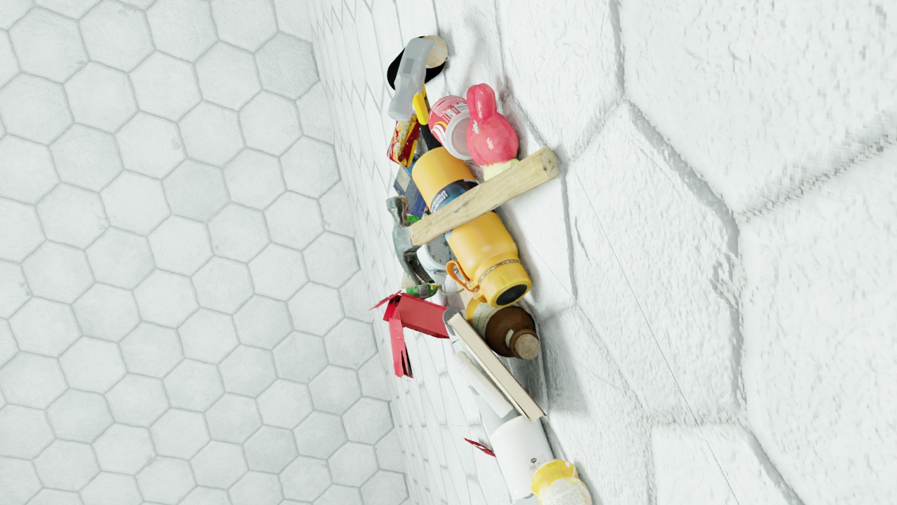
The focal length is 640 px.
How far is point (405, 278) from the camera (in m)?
1.152
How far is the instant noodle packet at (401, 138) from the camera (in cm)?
120.6
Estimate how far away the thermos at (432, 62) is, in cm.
97.3
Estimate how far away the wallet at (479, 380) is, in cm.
94.8
